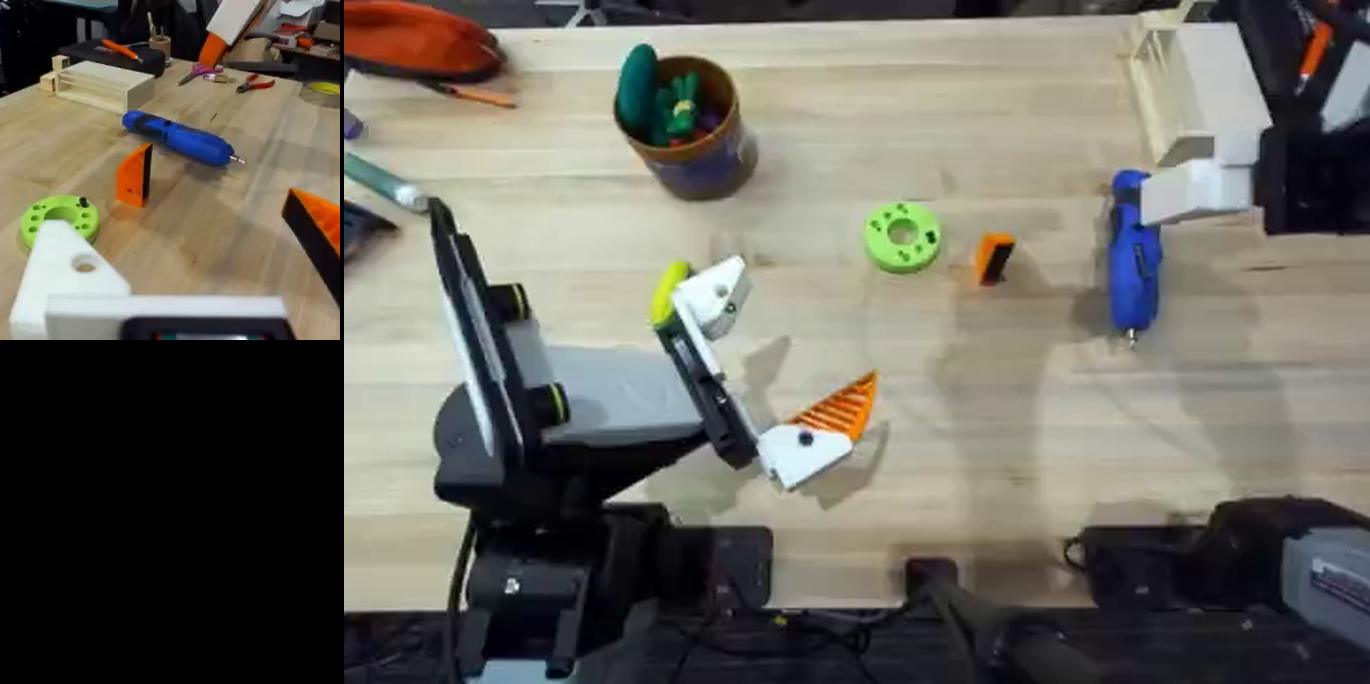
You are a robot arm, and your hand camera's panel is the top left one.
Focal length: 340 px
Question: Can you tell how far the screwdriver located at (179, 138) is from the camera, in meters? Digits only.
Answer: 0.535

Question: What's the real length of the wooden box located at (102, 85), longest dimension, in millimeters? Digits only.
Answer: 212

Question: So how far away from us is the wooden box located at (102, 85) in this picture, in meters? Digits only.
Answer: 0.695

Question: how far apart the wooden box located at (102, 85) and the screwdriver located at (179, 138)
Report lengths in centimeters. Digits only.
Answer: 24.1

